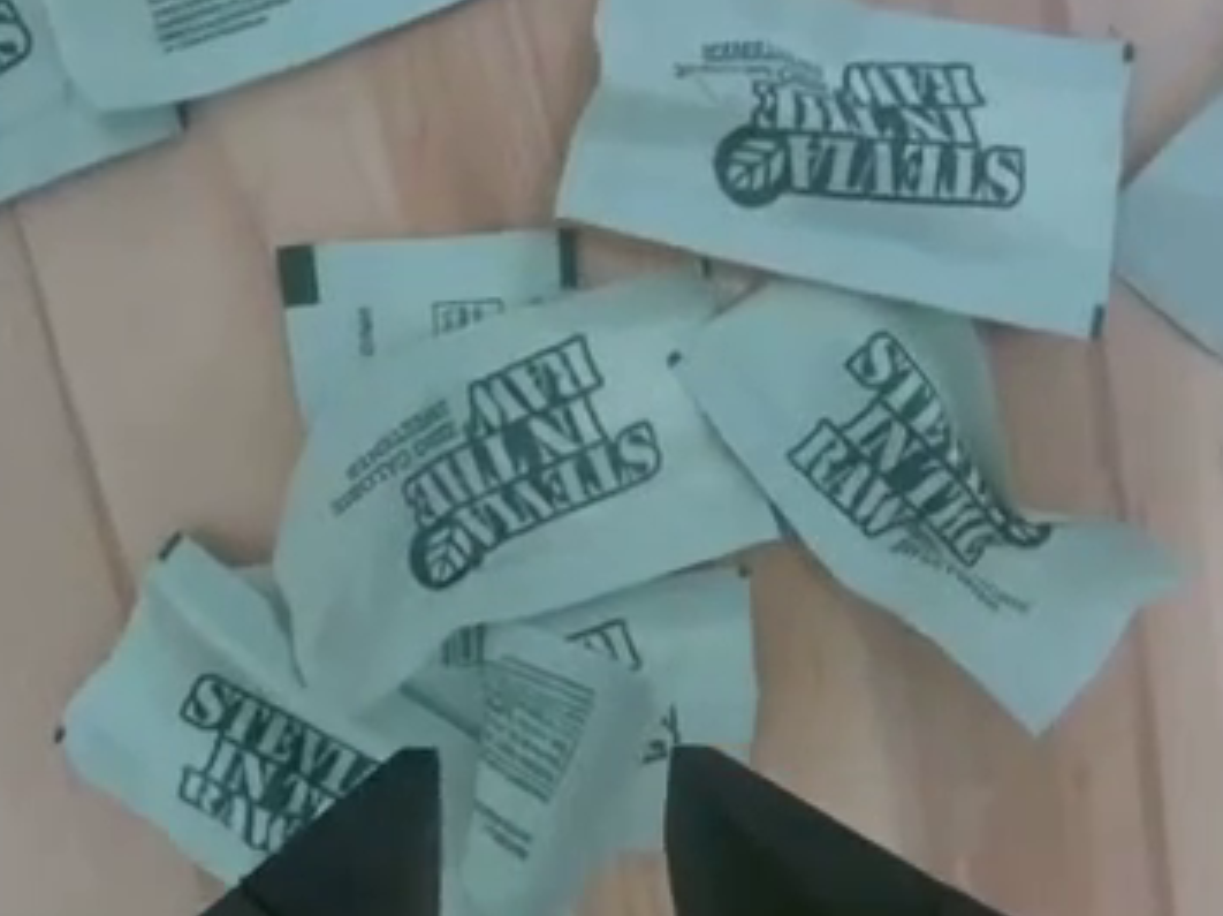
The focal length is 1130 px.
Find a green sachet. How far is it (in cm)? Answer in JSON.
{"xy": [848, 143], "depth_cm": 12.3}
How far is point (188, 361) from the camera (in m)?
0.134
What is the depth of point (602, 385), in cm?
13.1
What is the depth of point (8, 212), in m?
0.131
